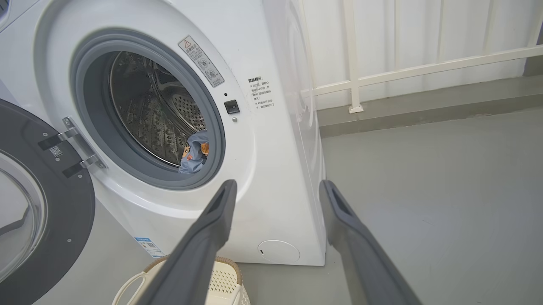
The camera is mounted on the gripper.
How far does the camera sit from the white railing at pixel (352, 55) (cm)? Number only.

97.6

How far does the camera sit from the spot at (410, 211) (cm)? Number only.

61.3

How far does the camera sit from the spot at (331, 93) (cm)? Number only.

114.2

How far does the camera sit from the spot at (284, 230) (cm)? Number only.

47.7

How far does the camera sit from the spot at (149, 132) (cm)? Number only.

69.6

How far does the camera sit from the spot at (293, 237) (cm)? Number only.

48.4

